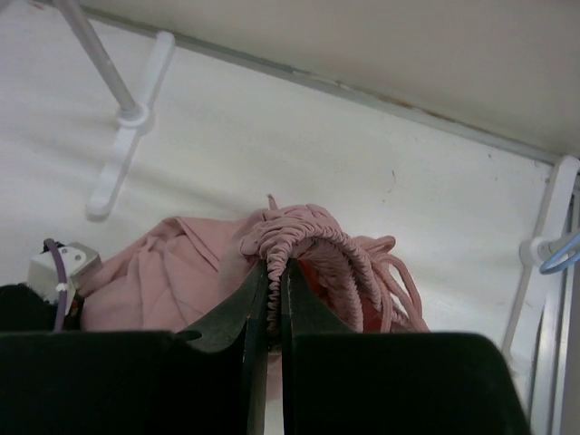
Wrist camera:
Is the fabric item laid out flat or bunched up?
It is bunched up, with part of it rising in a crumpled loop.
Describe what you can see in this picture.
A dark gripper reaches in from the bottom edge towards a crumpled piece of dusty pink cloth on a pale surface. White stands with bar-shaped feet are at the left and right, and a small pale part with a purple strip is at the left edge. A raised border runs along the far side of the surface.
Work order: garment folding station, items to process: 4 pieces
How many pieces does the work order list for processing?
The work order lists 4 pieces.
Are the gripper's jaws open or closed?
Closed, or very nearly so.
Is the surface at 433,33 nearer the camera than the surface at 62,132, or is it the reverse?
surface at 433,33
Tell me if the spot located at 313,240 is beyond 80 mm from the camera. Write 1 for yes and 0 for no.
1
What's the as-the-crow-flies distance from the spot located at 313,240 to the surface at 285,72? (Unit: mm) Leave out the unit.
595
